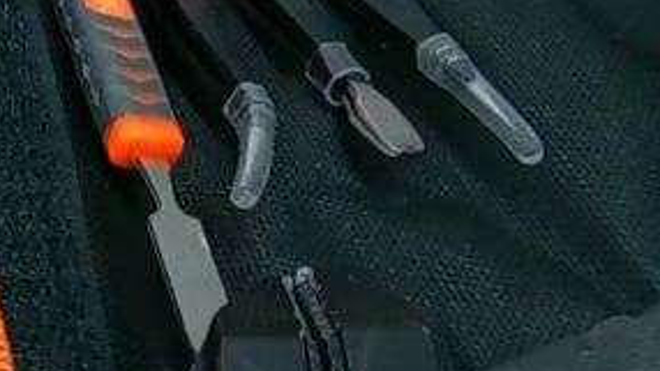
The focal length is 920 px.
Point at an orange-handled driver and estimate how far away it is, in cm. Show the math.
Position in the image: (123, 91)
Edge pixels: (109, 160), (180, 133)
Apparent span = √((180 − 109)² + (160 − 133)²) = 76 px
Real span ≈ 1.0 cm
Depth = focal length × real span / apparent span = 920 × 1.0 / 76 = 12.1 cm
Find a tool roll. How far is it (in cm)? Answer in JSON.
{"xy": [626, 291], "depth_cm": 11.6}
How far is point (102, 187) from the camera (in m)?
0.12
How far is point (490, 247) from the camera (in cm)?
12.0
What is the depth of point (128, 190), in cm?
11.9
